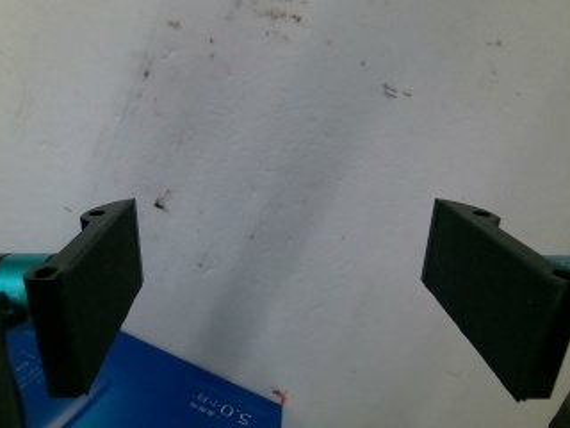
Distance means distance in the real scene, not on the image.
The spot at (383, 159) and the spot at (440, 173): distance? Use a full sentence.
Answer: distance from the spot at (383, 159) to the spot at (440, 173) is roughly 3.2 cm
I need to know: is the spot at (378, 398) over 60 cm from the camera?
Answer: No.
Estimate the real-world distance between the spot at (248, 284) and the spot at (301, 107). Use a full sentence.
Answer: distance from the spot at (248, 284) to the spot at (301, 107) is roughly 10.6 cm
